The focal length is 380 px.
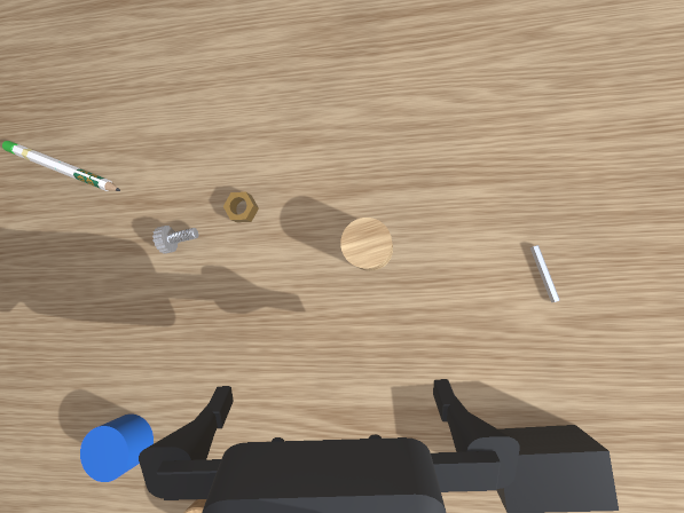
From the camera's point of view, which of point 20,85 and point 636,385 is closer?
point 636,385

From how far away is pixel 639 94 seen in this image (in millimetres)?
235

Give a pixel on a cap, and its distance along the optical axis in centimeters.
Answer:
(115, 447), 24.3 centimeters

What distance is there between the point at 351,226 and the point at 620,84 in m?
0.193

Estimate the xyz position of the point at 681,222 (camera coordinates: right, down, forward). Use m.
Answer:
(0.204, -0.020, 0.225)

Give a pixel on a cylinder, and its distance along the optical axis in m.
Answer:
(367,244), 0.223 m

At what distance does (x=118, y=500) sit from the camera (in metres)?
0.265

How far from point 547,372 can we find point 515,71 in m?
0.195

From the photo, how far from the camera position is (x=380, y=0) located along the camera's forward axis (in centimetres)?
26.8

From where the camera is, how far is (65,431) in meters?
0.277

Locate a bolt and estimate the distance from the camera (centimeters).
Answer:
(172, 238), 26.3 centimeters

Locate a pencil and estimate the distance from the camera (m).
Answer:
(60, 166), 0.289 m

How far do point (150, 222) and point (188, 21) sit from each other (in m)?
0.157

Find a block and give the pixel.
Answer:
(559, 472)

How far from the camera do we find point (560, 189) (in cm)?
23.7

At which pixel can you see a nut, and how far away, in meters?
[235, 202], 0.266 meters

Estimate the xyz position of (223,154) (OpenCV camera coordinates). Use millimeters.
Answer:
(-86, -75, 277)

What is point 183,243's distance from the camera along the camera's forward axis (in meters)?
0.275

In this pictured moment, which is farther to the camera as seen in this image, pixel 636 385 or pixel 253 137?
pixel 253 137

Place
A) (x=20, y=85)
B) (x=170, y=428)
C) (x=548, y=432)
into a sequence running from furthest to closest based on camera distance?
(x=20, y=85), (x=170, y=428), (x=548, y=432)

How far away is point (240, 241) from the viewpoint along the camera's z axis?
26.9 centimetres

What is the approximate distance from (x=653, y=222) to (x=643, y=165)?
0.118 feet

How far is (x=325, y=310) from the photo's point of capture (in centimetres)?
25.4
